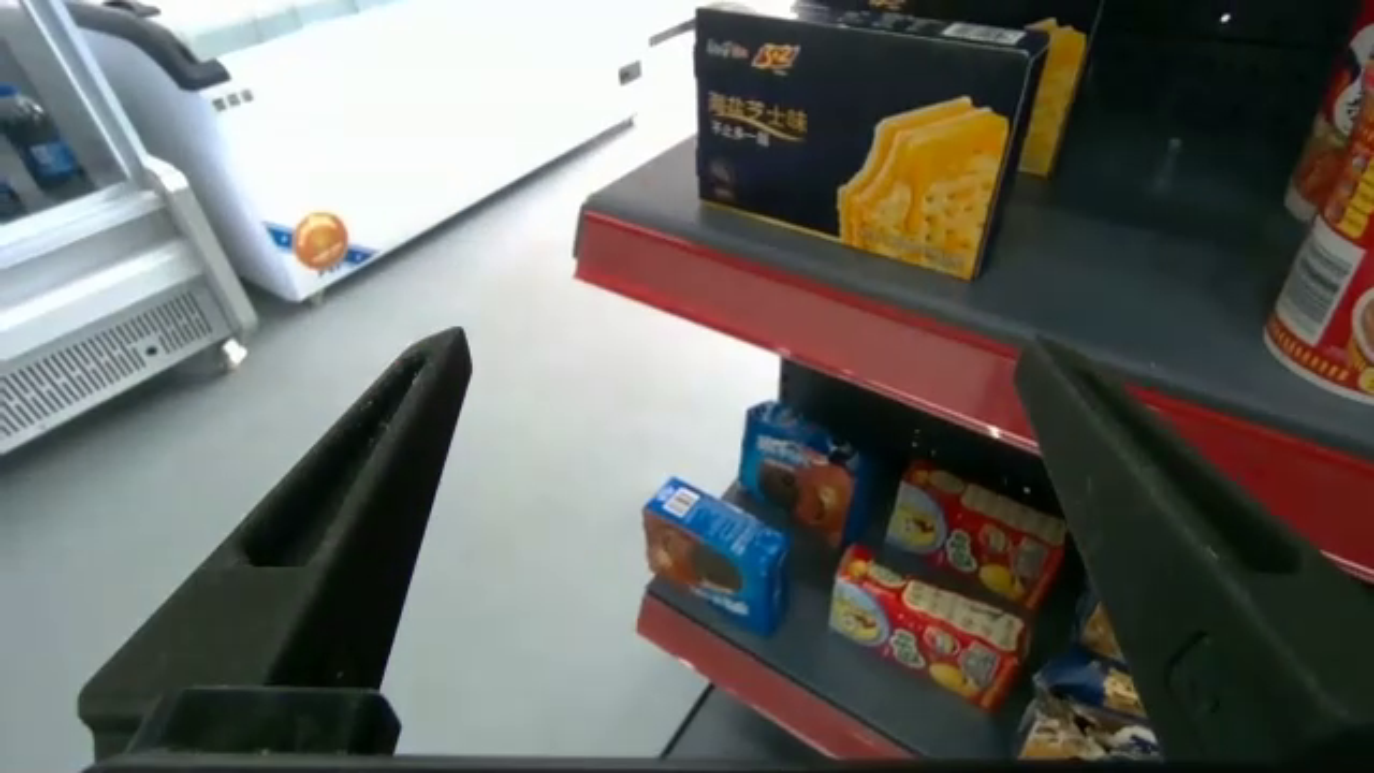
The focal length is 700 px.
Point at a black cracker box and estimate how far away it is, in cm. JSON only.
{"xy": [866, 104], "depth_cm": 30.4}
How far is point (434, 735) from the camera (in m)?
0.986
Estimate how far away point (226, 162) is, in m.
1.551
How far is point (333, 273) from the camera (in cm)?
182.3
